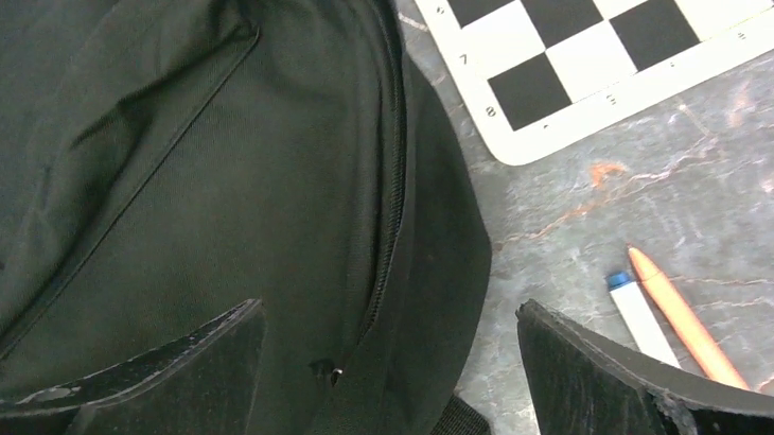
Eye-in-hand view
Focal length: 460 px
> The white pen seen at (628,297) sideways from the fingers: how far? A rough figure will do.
right by 121 mm
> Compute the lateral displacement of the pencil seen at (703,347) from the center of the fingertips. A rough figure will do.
right by 154 mm
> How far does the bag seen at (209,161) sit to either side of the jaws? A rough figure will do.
left by 93 mm
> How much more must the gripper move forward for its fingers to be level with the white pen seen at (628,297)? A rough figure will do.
about 51 mm
